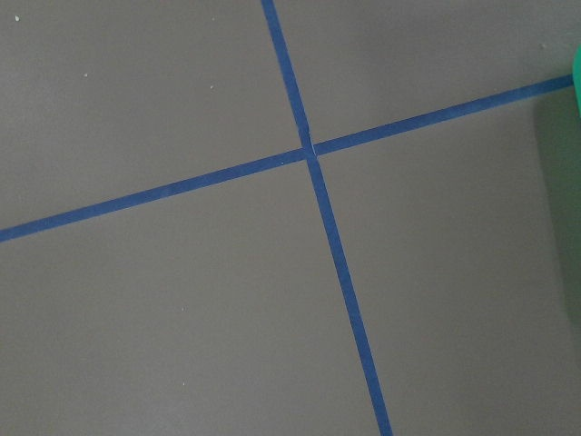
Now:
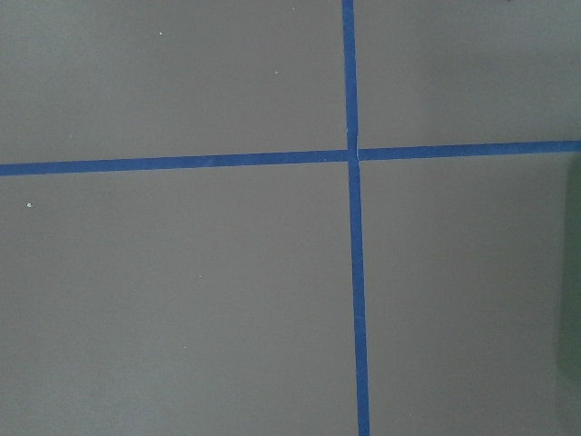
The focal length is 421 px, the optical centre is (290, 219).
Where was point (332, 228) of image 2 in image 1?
[306, 230]
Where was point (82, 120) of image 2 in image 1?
[29, 180]
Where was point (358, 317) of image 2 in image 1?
[353, 315]
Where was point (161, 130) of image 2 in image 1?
[110, 171]
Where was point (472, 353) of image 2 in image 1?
[478, 325]
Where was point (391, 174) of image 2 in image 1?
[353, 162]
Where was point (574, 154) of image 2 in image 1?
[535, 99]
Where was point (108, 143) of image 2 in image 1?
[61, 197]
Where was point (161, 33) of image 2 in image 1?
[88, 74]
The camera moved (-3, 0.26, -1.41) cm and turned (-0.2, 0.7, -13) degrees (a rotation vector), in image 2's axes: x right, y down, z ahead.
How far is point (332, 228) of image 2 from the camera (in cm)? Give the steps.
In image 1: (306, 230)
Lens distortion: small
Without the rotation = (306, 230) rotated by (0.2, -0.7, 13) degrees = (298, 231)
Disparity in x = 298 - 332 = -34 px
Pixels from centre = 298 - 290 = 8 px
Depth = (focal length * move right - pixels from centre * move ahead) / disparity = (421 * (-3) - 8 * (-1.41)) / (-34) = (-1263 - (-11.28)) / (-34) = -1251.72 / (-34) = 36.8 cm
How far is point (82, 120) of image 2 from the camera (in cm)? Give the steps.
In image 1: (29, 180)
Lens distortion: small
Without the rotation = (29, 180) rotated by (0.2, -0.7, 13) degrees = (38, 119)
Disparity in x = 38 - 82 = -44 px
Pixels from centre = 38 - 290 = -252 px
Depth = (focal length * move right - pixels from centre * move ahead) / disparity = (421 * (-3) - (-252) * (-1.41)) / (-44) = (-1263 - 355.32) / (-44) = -1618.32 / (-44) = 36.8 cm
